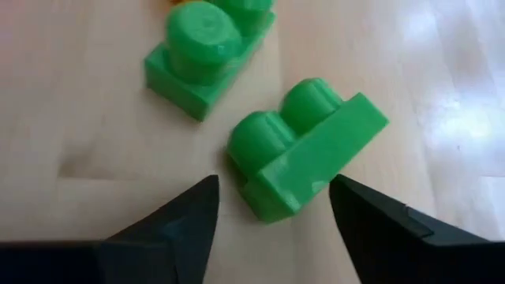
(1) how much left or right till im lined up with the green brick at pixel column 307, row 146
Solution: 11 millimeters to the right
